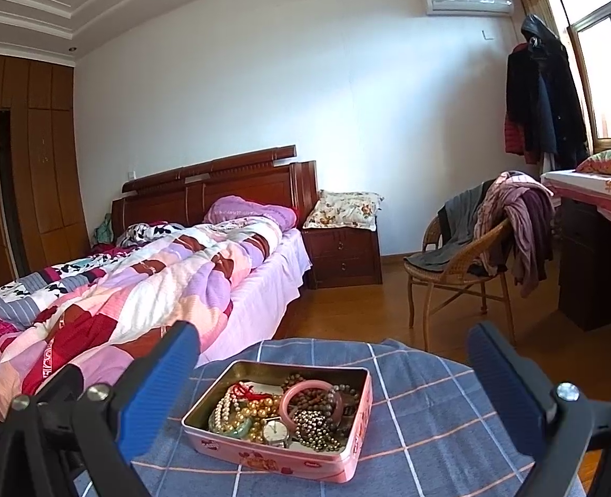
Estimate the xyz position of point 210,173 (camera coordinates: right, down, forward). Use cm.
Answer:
(-81.7, -63.4, 263.4)

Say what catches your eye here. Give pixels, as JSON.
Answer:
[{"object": "pink tin", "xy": [287, 444]}]

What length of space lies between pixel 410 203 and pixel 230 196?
4.722ft

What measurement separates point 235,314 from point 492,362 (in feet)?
3.832

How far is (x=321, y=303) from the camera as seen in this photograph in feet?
7.151

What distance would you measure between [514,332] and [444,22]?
8.097 ft

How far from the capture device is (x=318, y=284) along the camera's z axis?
94.83 inches

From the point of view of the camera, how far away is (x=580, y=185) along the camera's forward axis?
3.246 ft

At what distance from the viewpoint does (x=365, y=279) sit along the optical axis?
2.330 metres

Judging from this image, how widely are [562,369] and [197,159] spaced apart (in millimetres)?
3033

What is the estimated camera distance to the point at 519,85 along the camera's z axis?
64.45 inches

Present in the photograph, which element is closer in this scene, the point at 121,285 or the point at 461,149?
the point at 121,285

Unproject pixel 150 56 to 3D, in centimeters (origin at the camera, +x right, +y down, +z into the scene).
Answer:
(-162.7, -191.9, 259.6)

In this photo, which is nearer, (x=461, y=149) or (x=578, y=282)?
(x=578, y=282)

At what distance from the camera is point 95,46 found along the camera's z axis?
2602mm

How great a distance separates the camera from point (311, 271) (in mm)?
2396

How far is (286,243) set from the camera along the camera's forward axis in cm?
205.6

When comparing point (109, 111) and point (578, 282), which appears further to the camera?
point (109, 111)
